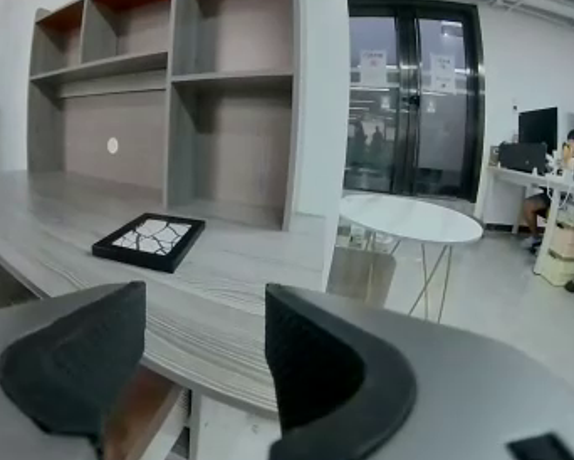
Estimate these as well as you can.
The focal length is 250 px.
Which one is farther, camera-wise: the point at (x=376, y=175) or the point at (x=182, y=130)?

The point at (x=376, y=175) is farther.

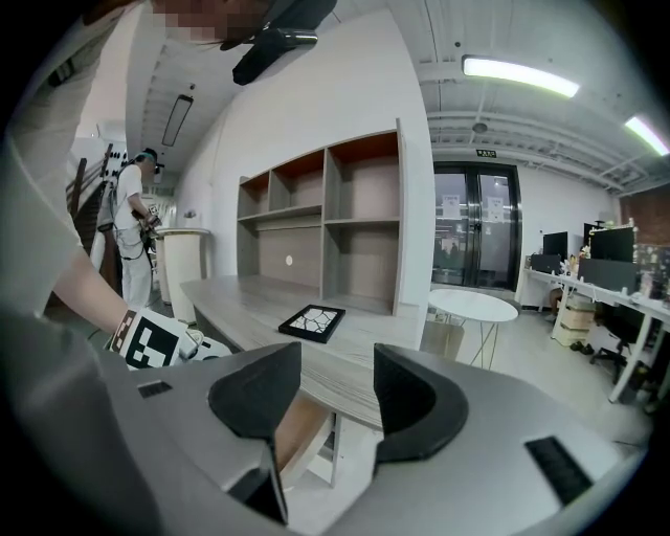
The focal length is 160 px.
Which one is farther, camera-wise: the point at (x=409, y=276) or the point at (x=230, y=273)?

The point at (x=230, y=273) is farther.

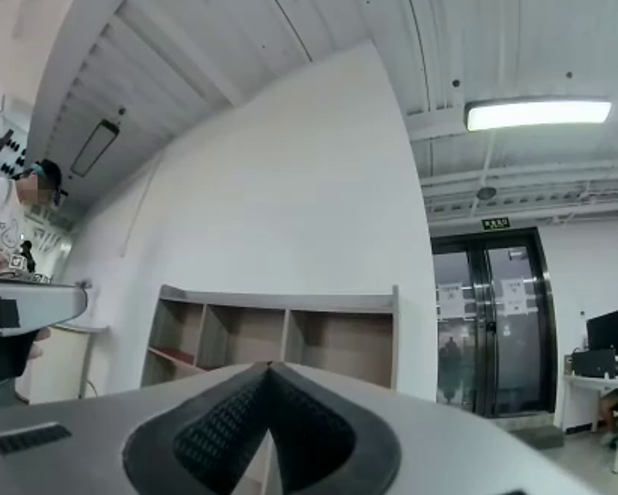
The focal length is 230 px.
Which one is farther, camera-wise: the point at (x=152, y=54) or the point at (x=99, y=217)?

The point at (x=99, y=217) is farther.

